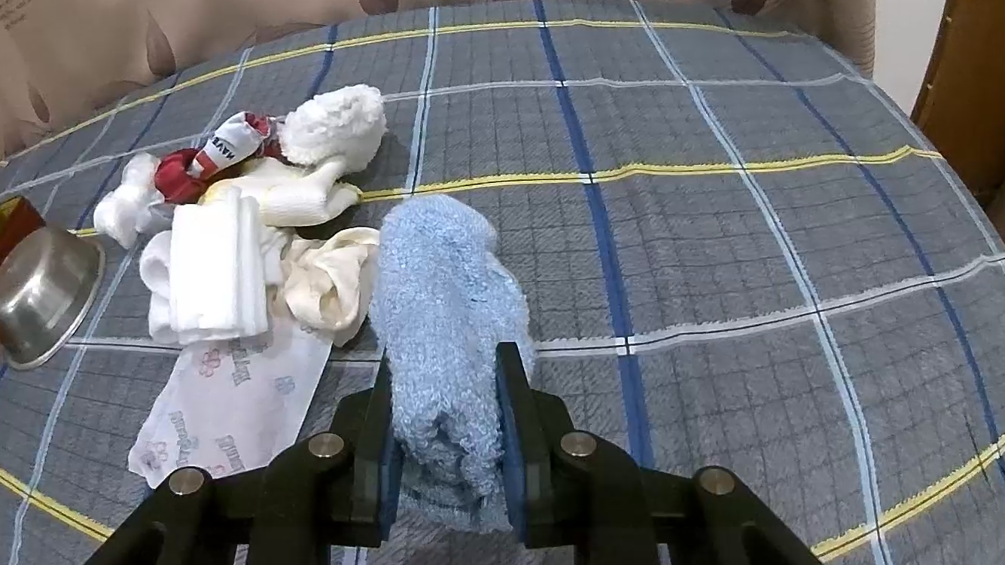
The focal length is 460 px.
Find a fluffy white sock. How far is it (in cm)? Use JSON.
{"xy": [336, 124], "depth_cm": 24.9}
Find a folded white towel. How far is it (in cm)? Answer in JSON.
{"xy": [212, 269], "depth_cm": 17.4}
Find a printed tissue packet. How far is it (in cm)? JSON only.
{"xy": [235, 404], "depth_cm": 17.0}
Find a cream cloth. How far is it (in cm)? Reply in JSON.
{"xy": [333, 283], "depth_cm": 19.6}
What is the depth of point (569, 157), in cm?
27.4
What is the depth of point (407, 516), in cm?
14.7
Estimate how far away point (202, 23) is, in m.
0.440
